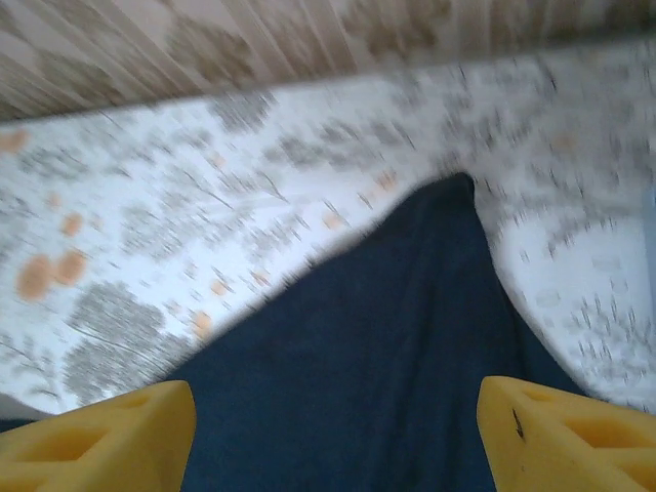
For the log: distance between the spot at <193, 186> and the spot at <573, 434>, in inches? 11.2
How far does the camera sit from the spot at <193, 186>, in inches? 11.8
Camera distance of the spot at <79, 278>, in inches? 12.4
